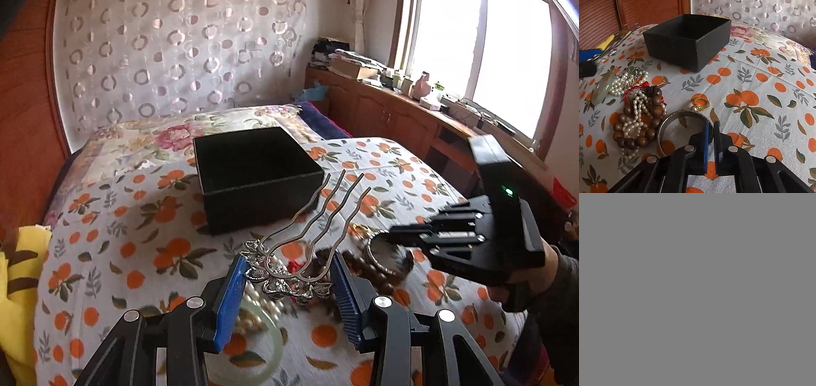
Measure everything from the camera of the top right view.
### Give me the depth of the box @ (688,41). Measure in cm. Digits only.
14.8

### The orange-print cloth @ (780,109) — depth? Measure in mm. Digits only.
135

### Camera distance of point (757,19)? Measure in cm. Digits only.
146.4

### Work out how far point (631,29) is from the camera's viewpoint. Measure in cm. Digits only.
76.0

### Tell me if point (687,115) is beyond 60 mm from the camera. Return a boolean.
true

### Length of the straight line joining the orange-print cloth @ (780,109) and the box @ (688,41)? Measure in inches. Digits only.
6.1

